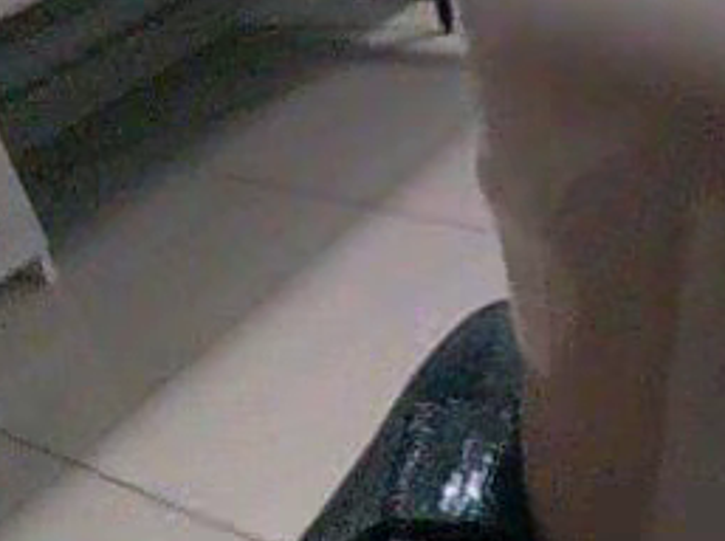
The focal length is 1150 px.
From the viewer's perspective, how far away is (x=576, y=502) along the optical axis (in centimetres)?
6.0

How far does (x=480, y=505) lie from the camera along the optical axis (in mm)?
65

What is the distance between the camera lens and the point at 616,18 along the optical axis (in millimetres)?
54

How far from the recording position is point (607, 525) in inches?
2.34

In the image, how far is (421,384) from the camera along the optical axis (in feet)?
0.281
